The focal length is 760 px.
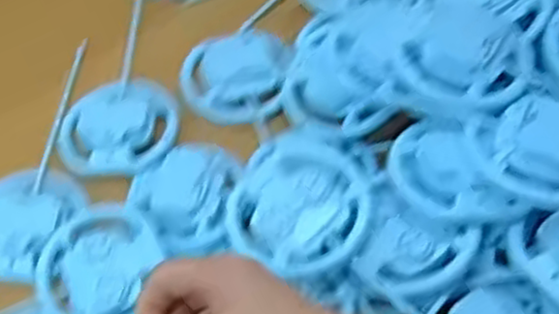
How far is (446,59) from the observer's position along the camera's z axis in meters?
0.571

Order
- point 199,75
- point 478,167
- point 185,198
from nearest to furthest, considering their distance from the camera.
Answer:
1. point 478,167
2. point 185,198
3. point 199,75

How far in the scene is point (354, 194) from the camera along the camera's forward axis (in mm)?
563

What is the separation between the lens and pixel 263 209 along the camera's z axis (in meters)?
0.569

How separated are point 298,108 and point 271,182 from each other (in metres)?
0.103

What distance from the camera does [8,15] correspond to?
34.09 inches

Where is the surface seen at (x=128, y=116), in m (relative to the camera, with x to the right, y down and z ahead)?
(-0.132, -0.035, 0.651)

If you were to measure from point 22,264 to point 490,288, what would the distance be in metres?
0.352

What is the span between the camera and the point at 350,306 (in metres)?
0.549

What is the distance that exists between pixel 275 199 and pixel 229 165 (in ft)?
0.270

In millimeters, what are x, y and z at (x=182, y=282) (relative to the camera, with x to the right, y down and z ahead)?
(-54, 70, 417)

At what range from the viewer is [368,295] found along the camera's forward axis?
0.554 metres

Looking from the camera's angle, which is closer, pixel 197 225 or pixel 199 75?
pixel 197 225

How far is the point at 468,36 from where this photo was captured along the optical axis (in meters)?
0.598

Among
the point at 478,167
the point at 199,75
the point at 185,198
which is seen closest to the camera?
the point at 478,167

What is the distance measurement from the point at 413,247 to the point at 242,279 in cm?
19.4

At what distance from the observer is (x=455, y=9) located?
0.625 m

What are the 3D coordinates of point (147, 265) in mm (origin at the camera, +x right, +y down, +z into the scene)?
(-100, 82, 568)

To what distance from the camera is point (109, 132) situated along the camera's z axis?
0.640m

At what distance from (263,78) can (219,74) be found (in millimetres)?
40

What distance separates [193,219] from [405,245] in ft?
0.529
